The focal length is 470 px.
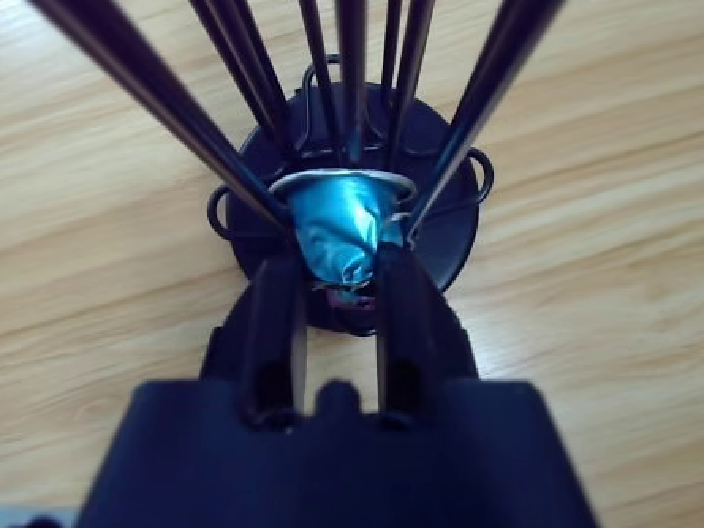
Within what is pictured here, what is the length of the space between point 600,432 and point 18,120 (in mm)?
300

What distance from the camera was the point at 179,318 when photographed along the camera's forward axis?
0.686 ft

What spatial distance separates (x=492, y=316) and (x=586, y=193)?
0.226 feet

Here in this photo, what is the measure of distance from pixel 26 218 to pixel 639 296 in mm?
280

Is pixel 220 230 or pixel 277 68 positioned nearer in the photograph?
pixel 220 230

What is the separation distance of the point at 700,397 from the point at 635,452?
0.121ft

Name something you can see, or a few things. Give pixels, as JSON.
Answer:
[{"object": "blue capsule", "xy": [340, 225]}]

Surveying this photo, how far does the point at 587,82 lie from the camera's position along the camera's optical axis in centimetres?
21.7

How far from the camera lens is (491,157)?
0.21 m

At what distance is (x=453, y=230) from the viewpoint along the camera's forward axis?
20.3cm

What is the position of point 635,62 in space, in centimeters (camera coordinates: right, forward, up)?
(12.8, 21.8, 9.1)

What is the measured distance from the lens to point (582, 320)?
0.21 m

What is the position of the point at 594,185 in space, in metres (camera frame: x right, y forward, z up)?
(0.107, 0.213, 0.035)

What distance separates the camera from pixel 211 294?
8.27 inches

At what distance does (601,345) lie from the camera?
205mm

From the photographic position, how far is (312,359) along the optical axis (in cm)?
20.6
